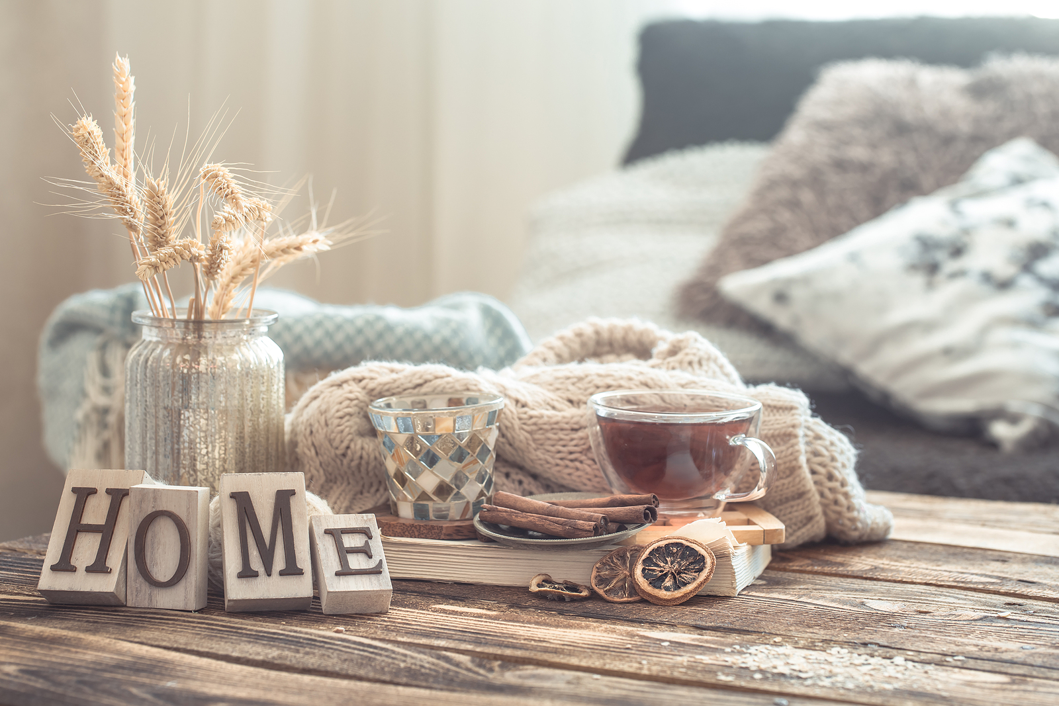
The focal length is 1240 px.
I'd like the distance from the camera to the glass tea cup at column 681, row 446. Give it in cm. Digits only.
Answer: 81.7
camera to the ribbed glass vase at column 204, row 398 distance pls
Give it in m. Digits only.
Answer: 0.820
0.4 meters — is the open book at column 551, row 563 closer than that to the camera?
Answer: No.
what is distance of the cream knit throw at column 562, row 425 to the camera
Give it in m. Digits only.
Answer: 0.879
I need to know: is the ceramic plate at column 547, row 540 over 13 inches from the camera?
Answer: Yes.
